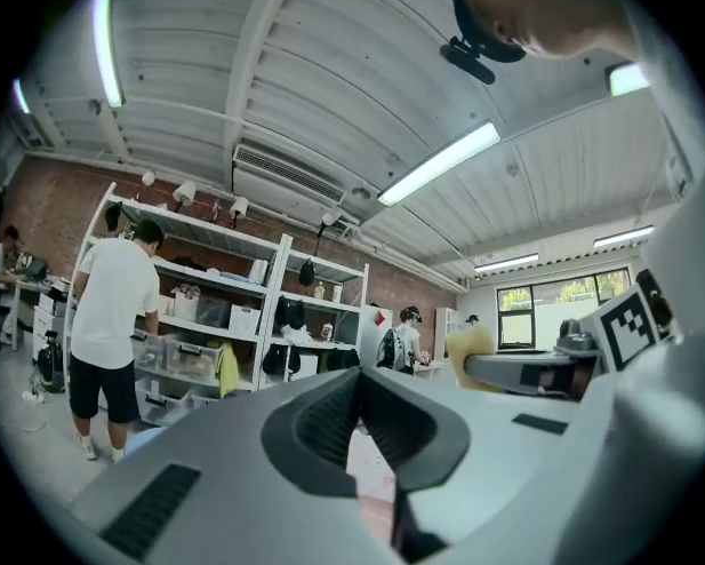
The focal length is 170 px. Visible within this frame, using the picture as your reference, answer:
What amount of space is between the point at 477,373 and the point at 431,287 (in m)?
4.109

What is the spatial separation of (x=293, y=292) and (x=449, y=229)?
2509 mm

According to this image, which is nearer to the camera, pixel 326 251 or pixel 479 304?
pixel 326 251

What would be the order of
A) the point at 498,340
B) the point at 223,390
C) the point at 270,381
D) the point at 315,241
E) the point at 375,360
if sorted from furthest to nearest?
1. the point at 498,340
2. the point at 315,241
3. the point at 375,360
4. the point at 270,381
5. the point at 223,390

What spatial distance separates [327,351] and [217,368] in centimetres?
112.1

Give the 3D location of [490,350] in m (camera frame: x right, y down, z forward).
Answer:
(0.152, 0.075, 0.153)

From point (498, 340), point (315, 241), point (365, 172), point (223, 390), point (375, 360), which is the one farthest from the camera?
point (498, 340)

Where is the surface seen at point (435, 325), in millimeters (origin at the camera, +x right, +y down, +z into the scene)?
(1922, 994, 3685)

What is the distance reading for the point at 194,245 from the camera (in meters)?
1.545

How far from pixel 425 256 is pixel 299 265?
2.728 metres

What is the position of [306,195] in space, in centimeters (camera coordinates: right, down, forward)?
(-52.6, -100.5, 181.8)

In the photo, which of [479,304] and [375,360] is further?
[479,304]

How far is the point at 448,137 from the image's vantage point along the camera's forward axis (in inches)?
45.38

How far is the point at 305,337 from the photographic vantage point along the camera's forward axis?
5.139 ft

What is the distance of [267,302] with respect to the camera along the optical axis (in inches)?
55.50

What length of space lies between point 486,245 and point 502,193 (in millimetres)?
1152

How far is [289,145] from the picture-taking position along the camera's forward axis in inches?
56.92

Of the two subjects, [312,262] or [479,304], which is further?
[479,304]

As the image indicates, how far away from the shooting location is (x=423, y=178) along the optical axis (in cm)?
129.7

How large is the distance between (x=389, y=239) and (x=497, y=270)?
294.0 centimetres

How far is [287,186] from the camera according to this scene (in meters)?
1.706

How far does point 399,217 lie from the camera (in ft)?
7.981

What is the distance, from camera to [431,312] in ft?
12.157
